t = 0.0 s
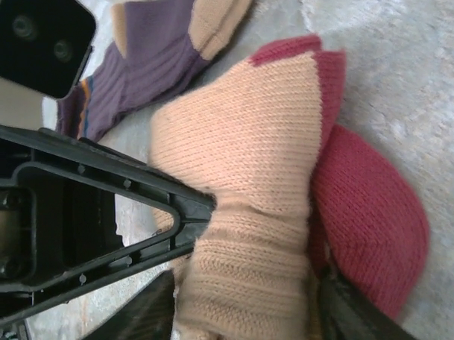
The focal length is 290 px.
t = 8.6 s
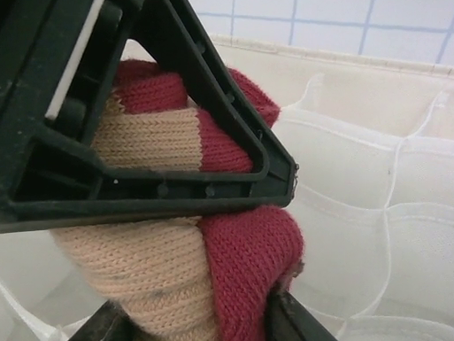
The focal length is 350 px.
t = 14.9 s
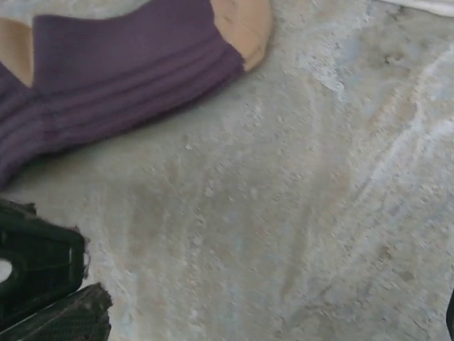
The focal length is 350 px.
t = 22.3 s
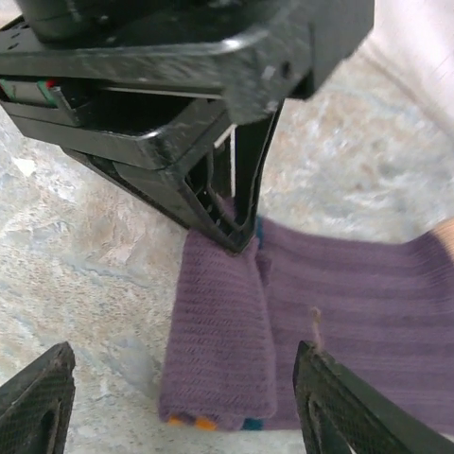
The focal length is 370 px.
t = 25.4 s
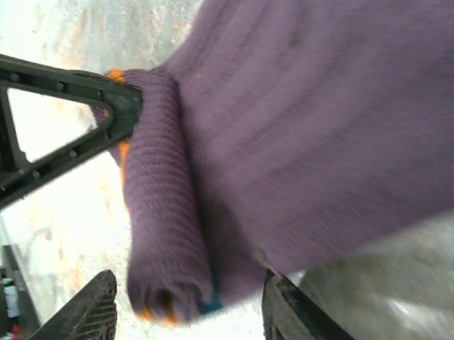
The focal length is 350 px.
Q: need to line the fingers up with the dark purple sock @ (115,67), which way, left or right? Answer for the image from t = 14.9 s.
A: left
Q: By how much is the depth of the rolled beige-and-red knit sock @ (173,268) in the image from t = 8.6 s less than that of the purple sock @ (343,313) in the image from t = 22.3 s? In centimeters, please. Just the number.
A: 10.6
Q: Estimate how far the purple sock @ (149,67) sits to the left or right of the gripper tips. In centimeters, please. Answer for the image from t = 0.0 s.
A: 7.3 left
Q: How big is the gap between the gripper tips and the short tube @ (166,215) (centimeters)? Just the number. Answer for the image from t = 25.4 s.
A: 2.2
